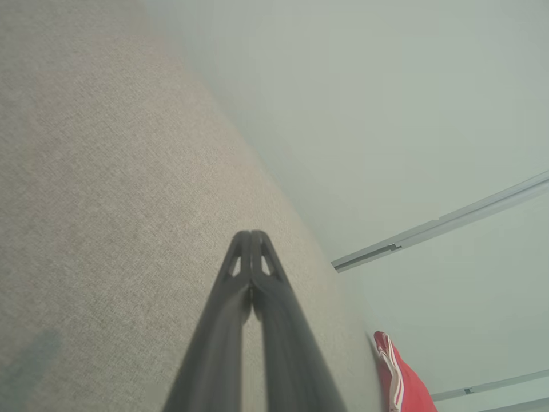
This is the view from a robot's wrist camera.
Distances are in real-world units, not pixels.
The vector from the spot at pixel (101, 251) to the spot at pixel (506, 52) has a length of 30.3 in.
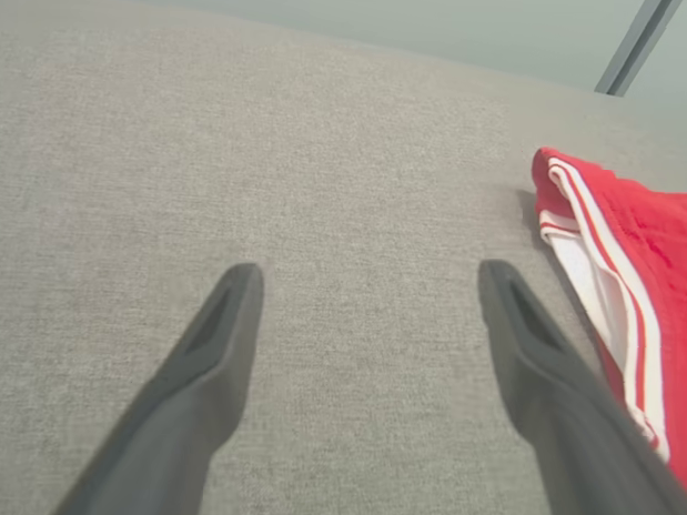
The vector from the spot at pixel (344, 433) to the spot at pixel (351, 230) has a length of 3.9 in.
